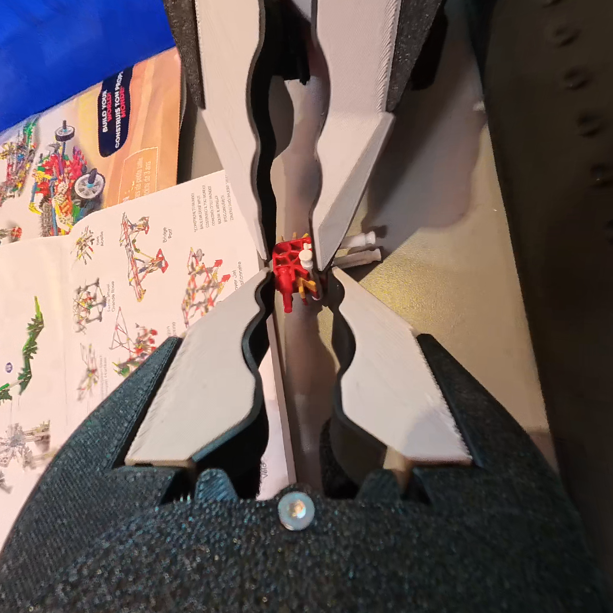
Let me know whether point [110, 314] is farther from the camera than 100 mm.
Yes
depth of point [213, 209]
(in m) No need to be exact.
Roughly 0.18 m
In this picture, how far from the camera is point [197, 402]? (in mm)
Roughly 73 mm
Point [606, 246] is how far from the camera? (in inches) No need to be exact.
Roughly 4 in
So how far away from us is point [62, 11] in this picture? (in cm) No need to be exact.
Roughly 21 cm
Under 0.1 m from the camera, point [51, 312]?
No
